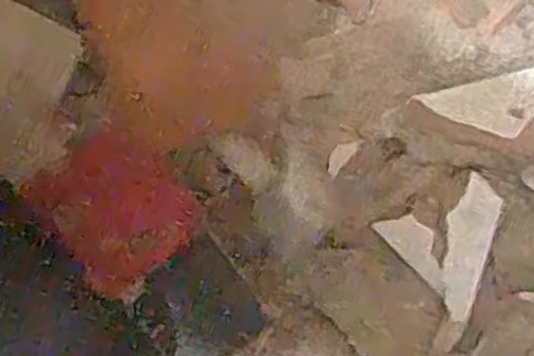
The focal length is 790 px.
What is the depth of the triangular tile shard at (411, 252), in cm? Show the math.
Endpoints: (372, 223), (443, 295)
True span ≈ 6.6 cm
Apparent span = √((443 − 372)² + (295 − 223)²) = 101 px
Depth = focal length × true span / apparent span = 790 × 6.6 / 101 = 51.6 cm
